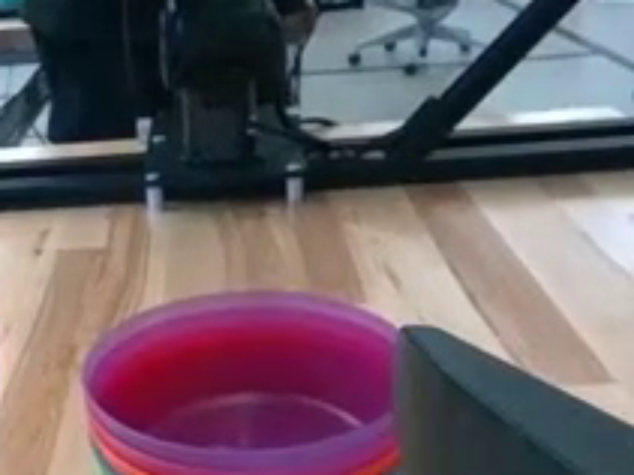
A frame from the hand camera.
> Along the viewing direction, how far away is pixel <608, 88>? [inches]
161.6in.
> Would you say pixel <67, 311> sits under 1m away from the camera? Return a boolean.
True
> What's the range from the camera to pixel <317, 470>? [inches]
12.2in.
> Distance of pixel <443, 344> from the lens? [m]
0.105m.
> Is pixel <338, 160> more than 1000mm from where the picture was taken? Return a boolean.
False
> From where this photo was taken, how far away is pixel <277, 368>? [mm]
396mm.
